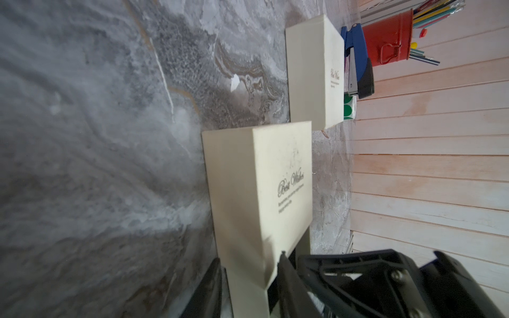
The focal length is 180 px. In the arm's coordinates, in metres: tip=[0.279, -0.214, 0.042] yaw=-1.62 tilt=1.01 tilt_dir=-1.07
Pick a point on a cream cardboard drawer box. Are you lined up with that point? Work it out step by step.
Cream cardboard drawer box: at (257, 159)
Where the gripper would land if it went straight down: (249, 263)
Offset right in the image ≈ -0.011 m, ignoring height (the point only appears right of the landing spot because of the viewpoint)
Offset up in the image ≈ 0.052 m
Image right, in the arm's axes = (cos(yaw), sin(yaw)) = (cos(-1.62), sin(-1.62)) = (-0.049, -0.999)
Image up, in the arm's axes = (-sin(yaw), cos(yaw)) = (0.999, -0.049)
Move = offset right * image right + offset up * image up = -0.011 * (-0.049, -0.999) + 0.052 * (0.999, -0.049) = (0.052, 0.008) m
Target = tip + move = (0.279, -0.214) + (0.052, 0.008) = (0.331, -0.206) m
Length of the move = sqrt(0.052^2 + 0.008^2) = 0.053 m
Lined up (within 0.02 m)? 0.053 >= 0.02, so no
